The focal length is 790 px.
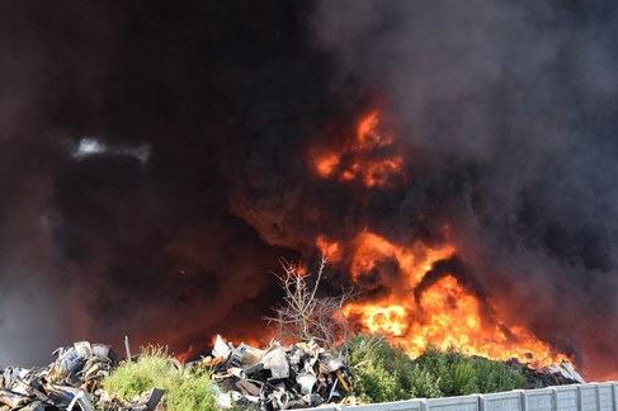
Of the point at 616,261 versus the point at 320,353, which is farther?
the point at 616,261

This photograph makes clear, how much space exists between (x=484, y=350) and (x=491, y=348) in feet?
4.13

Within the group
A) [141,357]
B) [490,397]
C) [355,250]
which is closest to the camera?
[490,397]

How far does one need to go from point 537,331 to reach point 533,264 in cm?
441

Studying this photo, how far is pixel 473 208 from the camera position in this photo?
47.0 meters

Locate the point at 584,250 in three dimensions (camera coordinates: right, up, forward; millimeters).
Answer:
(16454, -2697, 47392)

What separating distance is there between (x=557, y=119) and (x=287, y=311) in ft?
111

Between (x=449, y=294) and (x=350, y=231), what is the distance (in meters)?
6.67

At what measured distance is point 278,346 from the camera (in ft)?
49.8

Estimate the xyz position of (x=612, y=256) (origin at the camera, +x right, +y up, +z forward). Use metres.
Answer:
(18.11, -3.07, 47.36)

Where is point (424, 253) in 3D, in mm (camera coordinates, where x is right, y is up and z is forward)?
(6358, -2624, 43593)

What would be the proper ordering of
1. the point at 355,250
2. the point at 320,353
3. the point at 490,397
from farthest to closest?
the point at 355,250 → the point at 320,353 → the point at 490,397

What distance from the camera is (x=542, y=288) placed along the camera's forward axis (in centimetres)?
4488

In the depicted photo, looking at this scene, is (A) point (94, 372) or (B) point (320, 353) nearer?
(A) point (94, 372)

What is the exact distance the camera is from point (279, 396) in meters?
13.2

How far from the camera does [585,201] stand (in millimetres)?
47782

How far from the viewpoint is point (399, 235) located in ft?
144

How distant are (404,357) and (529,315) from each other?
29.2m

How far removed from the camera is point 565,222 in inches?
1872

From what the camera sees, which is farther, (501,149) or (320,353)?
(501,149)

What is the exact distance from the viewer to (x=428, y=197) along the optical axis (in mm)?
46116

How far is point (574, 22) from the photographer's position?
49504 mm

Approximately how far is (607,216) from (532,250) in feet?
17.4
